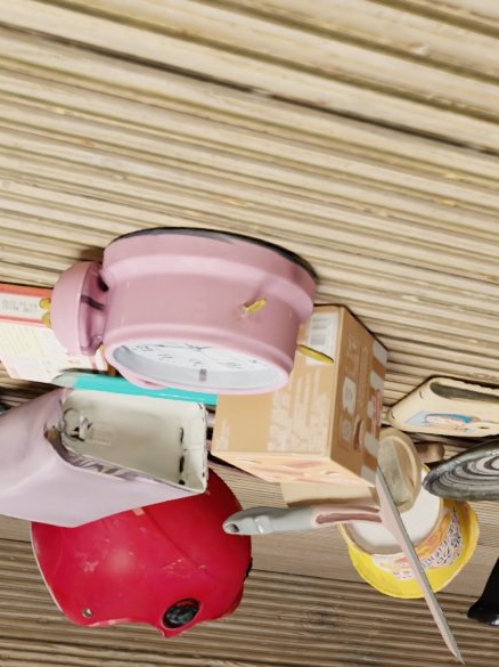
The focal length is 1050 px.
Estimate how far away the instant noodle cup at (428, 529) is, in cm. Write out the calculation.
Opposite edges: (355, 570), (478, 518)
Real size ~ 13.6 cm
Size in pixels = sqrt((478 - 355)**2 + (570 - 518)**2) = 134 px
Distance = focal length * real size / size in pixels = 1050 * 13.6 / 134 = 106.6 cm
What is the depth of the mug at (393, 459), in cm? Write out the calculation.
Opposite edges: (280, 484), (421, 490)
Real size ~ 13.0 cm
Size in pixels = sqrt((421 - 280)**2 + (490 - 484)**2) = 141 px
Distance = focal length * real size / size in pixels = 1050 * 13.0 / 141 = 96.8 cm
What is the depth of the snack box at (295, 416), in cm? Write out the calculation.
Opposite edges: (317, 305), (316, 484)
Real size ~ 11.2 cm
Size in pixels = sqrt((317 - 316)**2 + (484 - 305)**2) = 179 px
Distance = focal length * real size / size in pixels = 1050 * 11.2 / 179 = 65.7 cm
